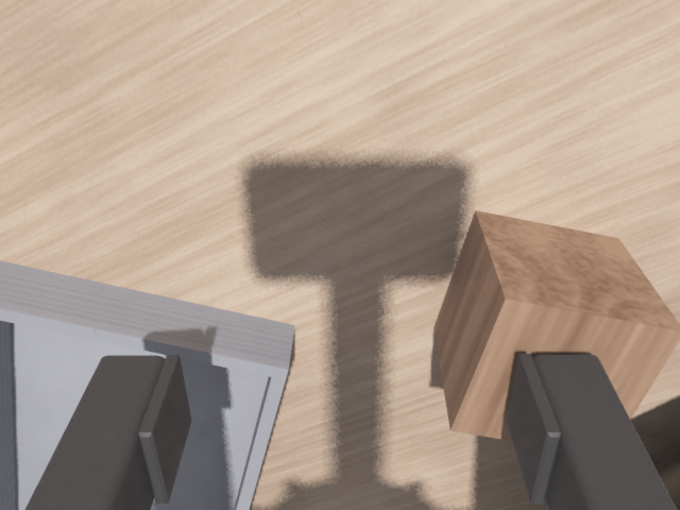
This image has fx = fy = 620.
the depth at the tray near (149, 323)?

around 5.8 inches

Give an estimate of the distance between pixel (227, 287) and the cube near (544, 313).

around 3.1 inches

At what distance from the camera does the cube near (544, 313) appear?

around 4.5 inches

